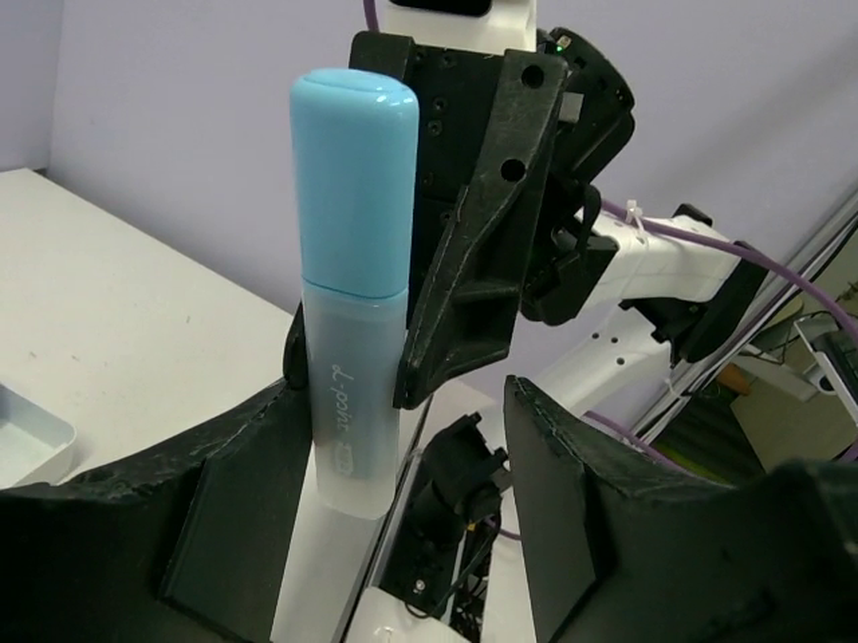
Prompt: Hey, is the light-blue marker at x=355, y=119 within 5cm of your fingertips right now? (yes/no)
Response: No.

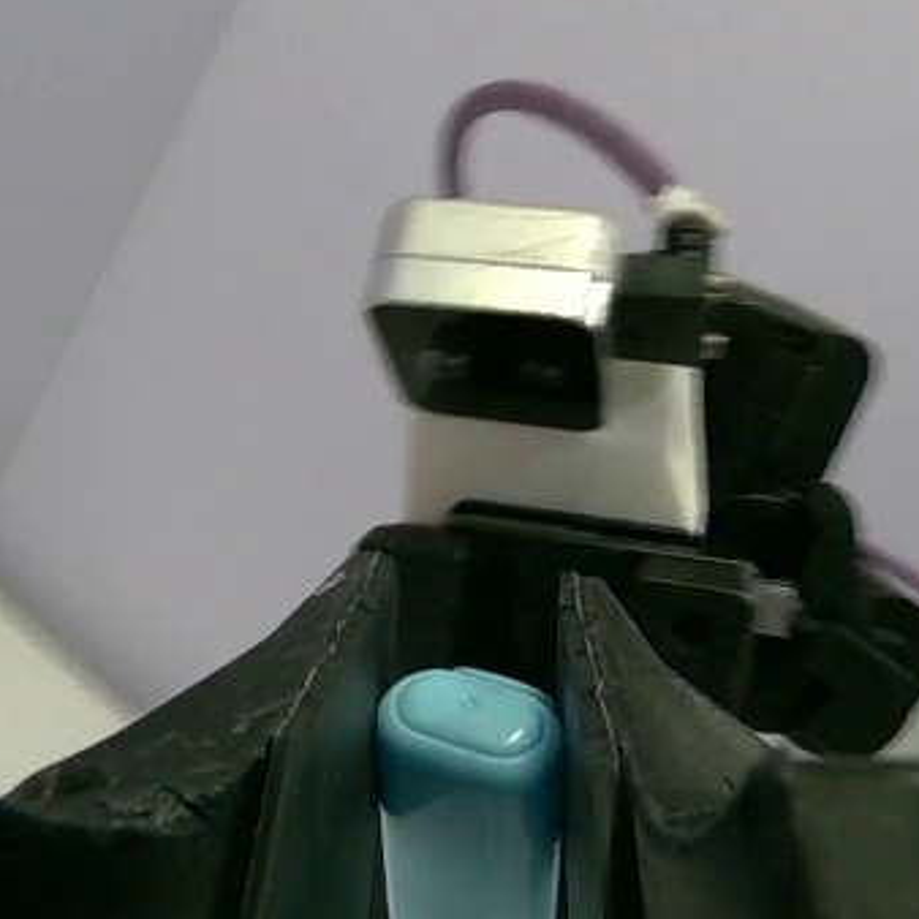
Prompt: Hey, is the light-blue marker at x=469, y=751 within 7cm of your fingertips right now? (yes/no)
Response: Yes.

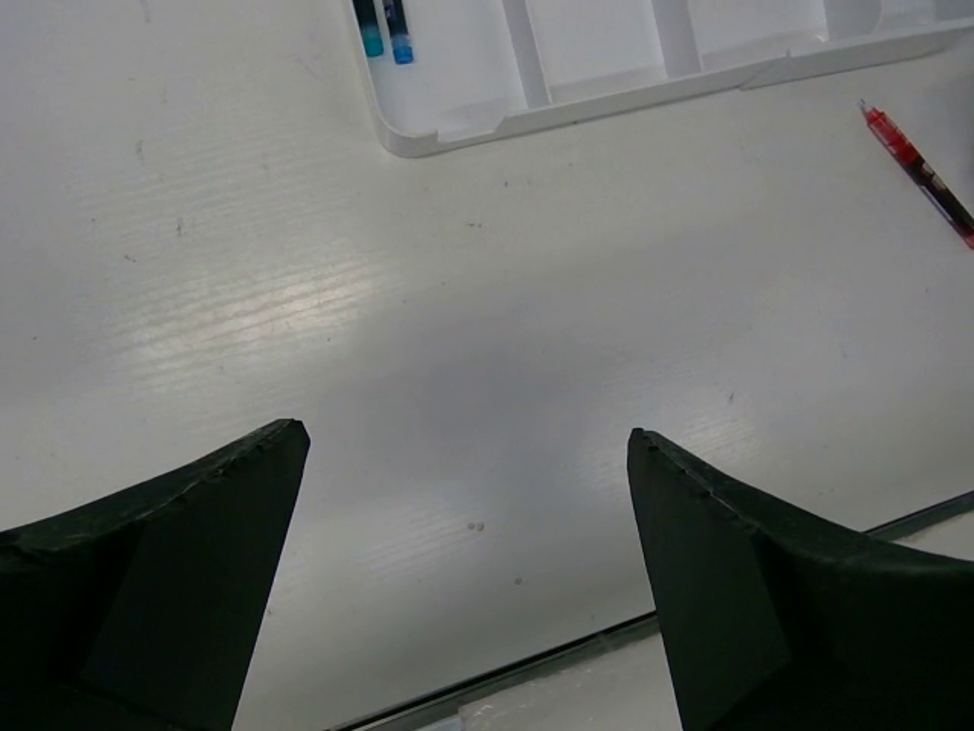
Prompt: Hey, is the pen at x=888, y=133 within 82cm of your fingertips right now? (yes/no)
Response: Yes.

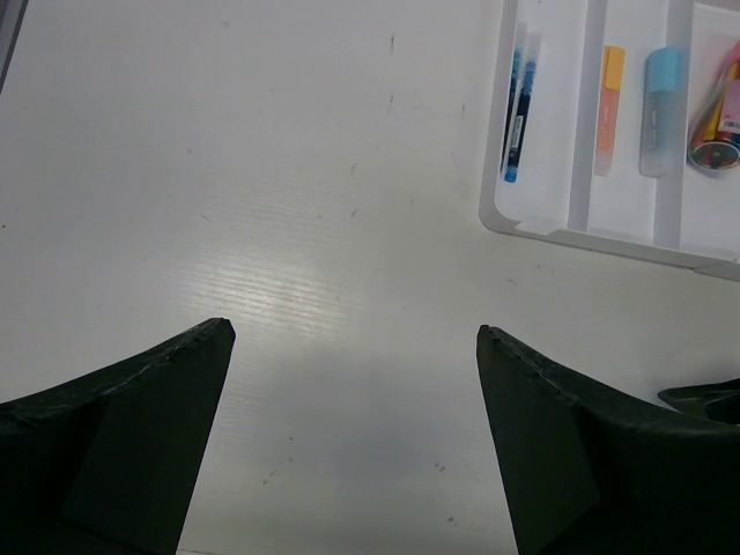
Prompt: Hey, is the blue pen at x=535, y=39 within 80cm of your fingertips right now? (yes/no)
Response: Yes.

